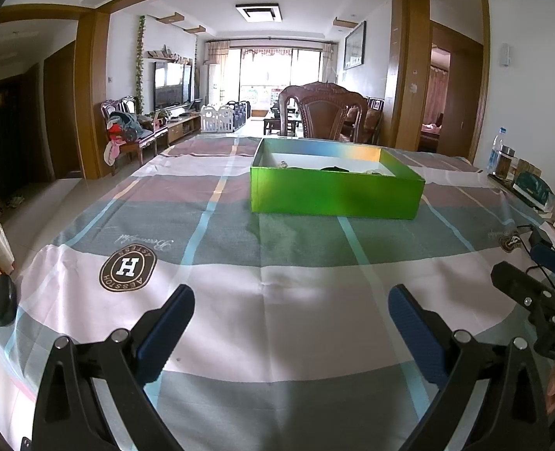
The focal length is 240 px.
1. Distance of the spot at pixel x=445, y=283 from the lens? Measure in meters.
around 0.235 m
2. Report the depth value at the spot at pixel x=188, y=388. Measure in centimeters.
around 13.9 cm
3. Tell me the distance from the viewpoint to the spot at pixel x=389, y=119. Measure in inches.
around 84.5 in
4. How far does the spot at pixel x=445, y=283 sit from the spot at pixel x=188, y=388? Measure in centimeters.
around 29.3 cm
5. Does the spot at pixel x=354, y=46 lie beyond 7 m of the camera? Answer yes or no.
no
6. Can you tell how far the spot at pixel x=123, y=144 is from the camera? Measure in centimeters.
around 242.3 cm
